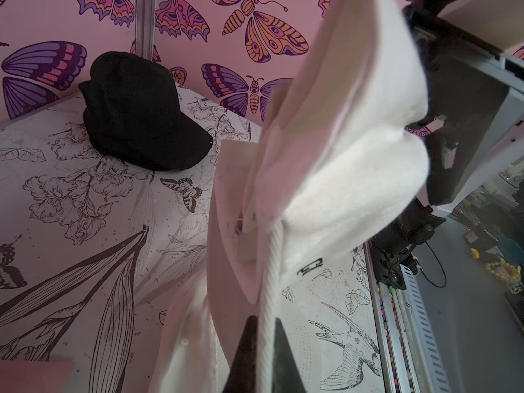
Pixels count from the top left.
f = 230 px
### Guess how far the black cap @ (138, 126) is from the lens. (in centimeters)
39.5 centimeters

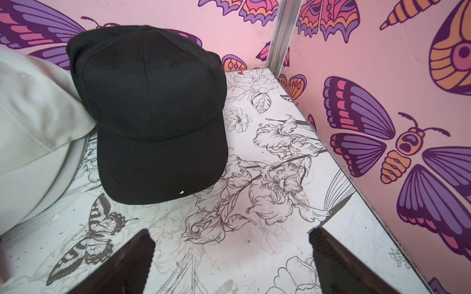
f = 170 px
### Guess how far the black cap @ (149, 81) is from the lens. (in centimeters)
18.2 centimeters

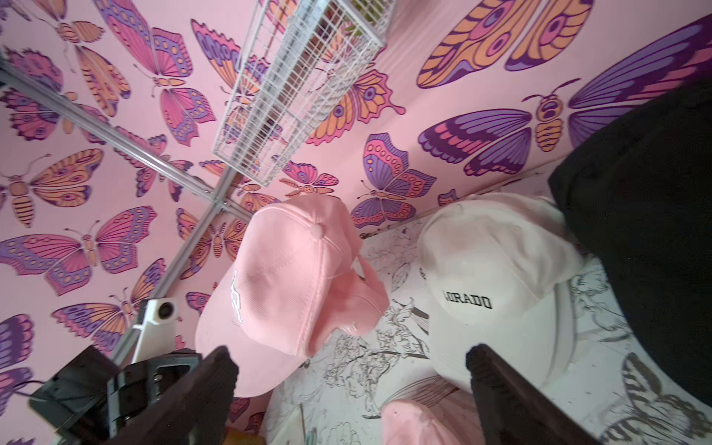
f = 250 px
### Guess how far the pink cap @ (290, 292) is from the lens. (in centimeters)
23.5 centimeters

